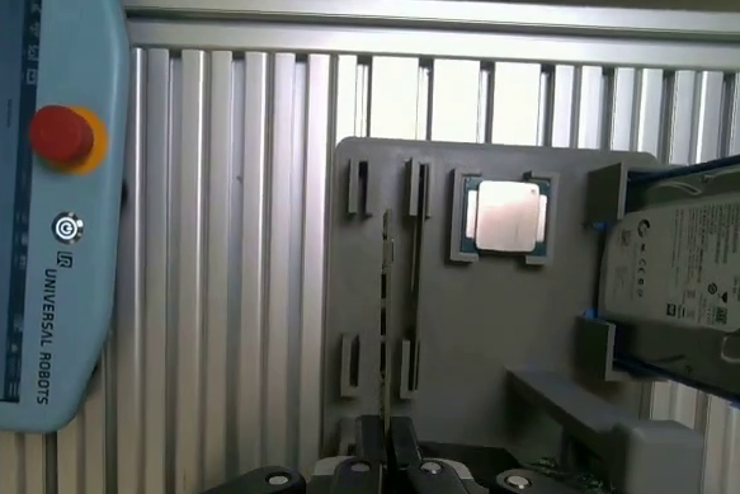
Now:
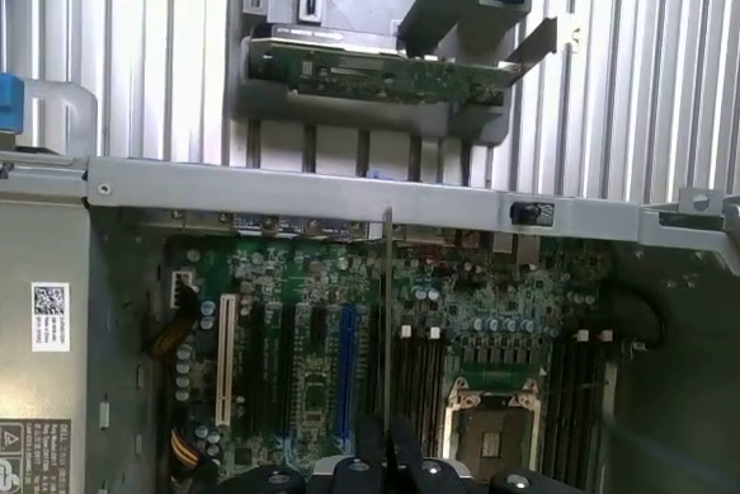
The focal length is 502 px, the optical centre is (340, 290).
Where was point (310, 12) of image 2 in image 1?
[411, 385]
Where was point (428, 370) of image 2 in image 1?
out of view
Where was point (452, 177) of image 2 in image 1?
out of view
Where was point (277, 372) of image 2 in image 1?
out of view
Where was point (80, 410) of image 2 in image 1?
out of view
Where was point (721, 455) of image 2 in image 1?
out of view
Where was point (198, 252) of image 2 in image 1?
out of view
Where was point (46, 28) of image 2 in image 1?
[146, 396]
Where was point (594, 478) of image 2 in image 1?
out of view
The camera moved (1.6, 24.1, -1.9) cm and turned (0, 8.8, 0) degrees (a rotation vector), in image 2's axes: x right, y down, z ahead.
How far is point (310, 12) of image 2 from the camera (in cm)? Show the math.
Same point in image 1: (411, 385)
Lens distortion: small
With the camera's turn undone = (411, 385) rotated by (0, -8.8, 0) degrees = (333, 384)
Parallax in y = 384 − 12 = 372 px
Pixels from centre = 384 − 290 = 94 px
Depth = (focal length × move down − pixels from centre × move ahead) / parallax = (502 × 24.1 − 94 × (-1.9)) / 372 = (12098.2 − (-178.6)) / 372 = 12276.8 / 372 = 33.0 cm
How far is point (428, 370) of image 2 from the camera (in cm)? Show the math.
Same point in image 1: out of view, so can't triangulate
Depth ≈ 36.2 cm
